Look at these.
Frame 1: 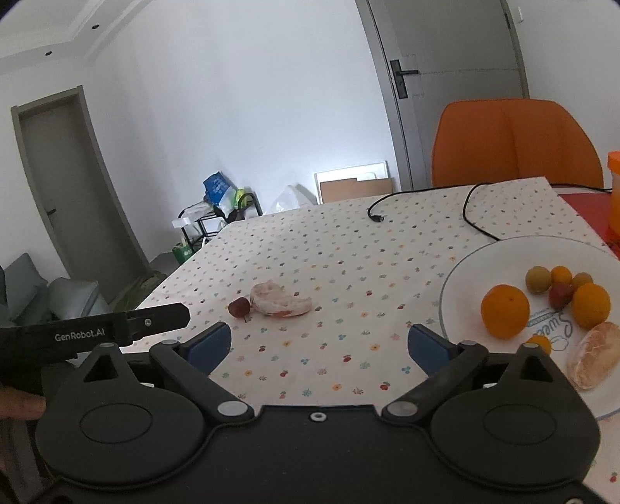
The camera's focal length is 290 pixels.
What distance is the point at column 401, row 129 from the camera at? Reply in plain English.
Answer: Seen from the camera, the point at column 401, row 129 lies at a depth of 1.50 metres.
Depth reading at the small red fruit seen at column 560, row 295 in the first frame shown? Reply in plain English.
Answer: The distance from the camera to the small red fruit seen at column 560, row 295 in the first frame shown is 0.18 metres.
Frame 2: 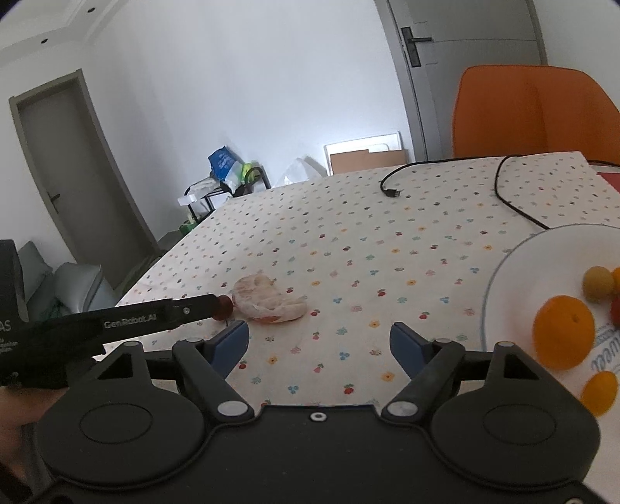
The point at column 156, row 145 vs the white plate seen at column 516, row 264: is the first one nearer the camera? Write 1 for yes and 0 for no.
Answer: 0
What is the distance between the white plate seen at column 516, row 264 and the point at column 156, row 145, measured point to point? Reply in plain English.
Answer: As the crow flies, the white plate seen at column 516, row 264 to the point at column 156, row 145 is 2.55 metres.
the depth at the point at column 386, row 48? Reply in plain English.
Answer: From where the picture was taken, the point at column 386, row 48 is about 1.21 metres away.
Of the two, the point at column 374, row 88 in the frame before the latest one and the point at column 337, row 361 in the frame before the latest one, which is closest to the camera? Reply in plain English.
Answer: Checking the point at column 374, row 88 in the frame before the latest one against the point at column 337, row 361 in the frame before the latest one, the one with less depth is the point at column 337, row 361 in the frame before the latest one.
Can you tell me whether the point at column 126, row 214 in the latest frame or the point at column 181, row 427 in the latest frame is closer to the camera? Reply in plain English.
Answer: Comparing how far the point at column 126, row 214 in the latest frame and the point at column 181, row 427 in the latest frame are from the camera, the nearer is the point at column 181, row 427 in the latest frame.
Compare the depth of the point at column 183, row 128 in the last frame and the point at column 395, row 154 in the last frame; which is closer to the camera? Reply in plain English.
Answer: Of the point at column 183, row 128 in the last frame and the point at column 395, row 154 in the last frame, nearest the camera position is the point at column 395, row 154 in the last frame.
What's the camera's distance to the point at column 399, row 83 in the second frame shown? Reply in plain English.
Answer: The camera's distance to the point at column 399, row 83 in the second frame shown comes out to 1.32 metres.
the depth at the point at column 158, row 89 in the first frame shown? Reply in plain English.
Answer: The distance from the camera to the point at column 158, row 89 in the first frame shown is 1.71 metres.
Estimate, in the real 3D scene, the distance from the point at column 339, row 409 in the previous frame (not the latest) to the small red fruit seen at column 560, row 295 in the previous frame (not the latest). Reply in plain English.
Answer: The vector from the point at column 339, row 409 in the previous frame (not the latest) to the small red fruit seen at column 560, row 295 in the previous frame (not the latest) has a length of 0.24 metres.
